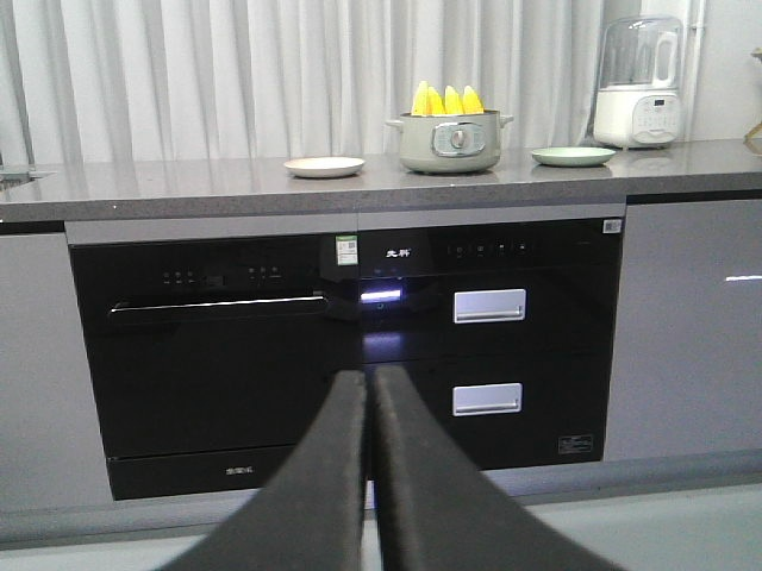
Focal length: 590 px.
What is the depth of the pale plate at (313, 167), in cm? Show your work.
Physical size ≈ 17.5 cm
Opposite edges: (286, 167), (361, 167)
Size in pixels = 361 − 286 = 75 px
Distance = focal length × physical size / size in pixels = 590 × 17.5 / 75 = 137.7 cm
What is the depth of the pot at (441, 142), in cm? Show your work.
Physical size ≈ 22.9 cm
Opposite edges: (400, 143), (500, 141)
Size in pixels = √((500 − 400)² + (143 − 141)²) = 100 px
Distance = focal length × physical size / size in pixels = 590 × 22.9 / 100 = 135.1 cm
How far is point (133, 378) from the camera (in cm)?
129.4
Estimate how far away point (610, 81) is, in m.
1.786
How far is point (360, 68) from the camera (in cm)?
176.5
